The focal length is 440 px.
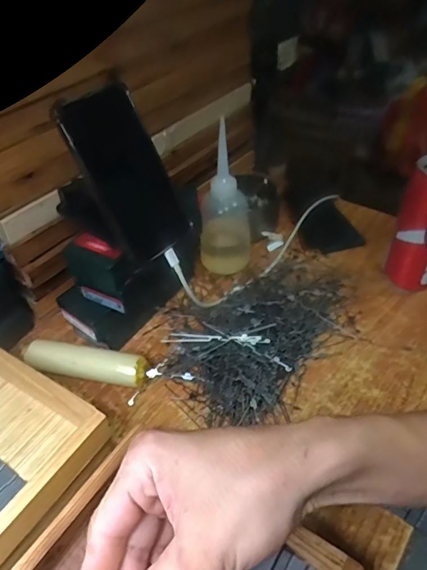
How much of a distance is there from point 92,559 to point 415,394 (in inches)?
12.77

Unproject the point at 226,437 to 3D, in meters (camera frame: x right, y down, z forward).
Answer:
(0.006, 0.078, 0.228)

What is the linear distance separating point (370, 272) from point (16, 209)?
0.407 m

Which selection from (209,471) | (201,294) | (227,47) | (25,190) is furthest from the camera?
(227,47)

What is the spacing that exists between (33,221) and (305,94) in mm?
1582

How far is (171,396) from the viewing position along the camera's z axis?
43.1cm

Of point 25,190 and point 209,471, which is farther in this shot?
point 25,190

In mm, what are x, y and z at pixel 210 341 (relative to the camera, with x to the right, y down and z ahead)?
(-3, 58, 456)

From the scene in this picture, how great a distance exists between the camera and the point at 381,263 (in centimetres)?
54.5

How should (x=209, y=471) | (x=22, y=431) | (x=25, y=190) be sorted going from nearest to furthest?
(x=209, y=471) < (x=22, y=431) < (x=25, y=190)

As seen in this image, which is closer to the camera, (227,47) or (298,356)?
(298,356)

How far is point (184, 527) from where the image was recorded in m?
0.212

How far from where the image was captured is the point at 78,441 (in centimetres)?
33.9

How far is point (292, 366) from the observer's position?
44.9 cm

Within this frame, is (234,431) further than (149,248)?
No

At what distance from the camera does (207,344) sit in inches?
18.03

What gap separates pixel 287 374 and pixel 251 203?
26.0 cm

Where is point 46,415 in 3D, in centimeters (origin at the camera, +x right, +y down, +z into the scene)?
(-14.6, 11.4, 38.9)

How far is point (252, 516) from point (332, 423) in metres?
0.062

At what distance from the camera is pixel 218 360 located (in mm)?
445

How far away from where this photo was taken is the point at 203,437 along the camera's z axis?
23.0 cm

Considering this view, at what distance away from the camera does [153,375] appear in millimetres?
450

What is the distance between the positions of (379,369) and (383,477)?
0.232 meters
